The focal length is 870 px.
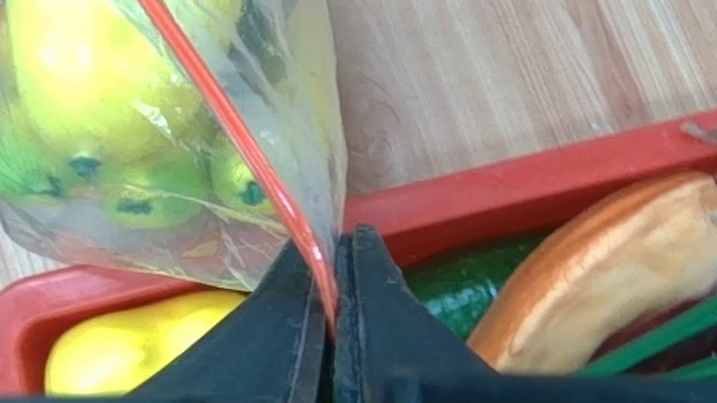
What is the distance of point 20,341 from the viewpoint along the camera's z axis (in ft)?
0.824

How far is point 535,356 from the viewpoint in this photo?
26.1 cm

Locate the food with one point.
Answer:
[90, 7]

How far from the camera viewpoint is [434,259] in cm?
29.6

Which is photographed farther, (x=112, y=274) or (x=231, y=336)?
(x=112, y=274)

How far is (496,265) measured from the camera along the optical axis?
291 millimetres

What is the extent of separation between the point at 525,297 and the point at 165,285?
0.107 m

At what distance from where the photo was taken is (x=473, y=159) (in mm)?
343

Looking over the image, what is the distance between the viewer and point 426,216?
260 millimetres

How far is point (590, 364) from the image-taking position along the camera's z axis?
253 millimetres

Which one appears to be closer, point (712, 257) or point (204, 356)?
point (204, 356)

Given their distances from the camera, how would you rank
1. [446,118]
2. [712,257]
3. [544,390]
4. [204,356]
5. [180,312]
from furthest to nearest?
[446,118], [712,257], [180,312], [204,356], [544,390]

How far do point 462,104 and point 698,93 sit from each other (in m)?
0.095

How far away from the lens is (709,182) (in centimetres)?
26.6

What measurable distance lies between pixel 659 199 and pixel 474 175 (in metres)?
0.055

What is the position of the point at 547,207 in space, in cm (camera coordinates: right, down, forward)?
(5.8, 0.1, 27.0)

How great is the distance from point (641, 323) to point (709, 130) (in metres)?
0.061

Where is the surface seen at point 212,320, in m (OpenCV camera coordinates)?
(-0.041, 0.033, 0.245)
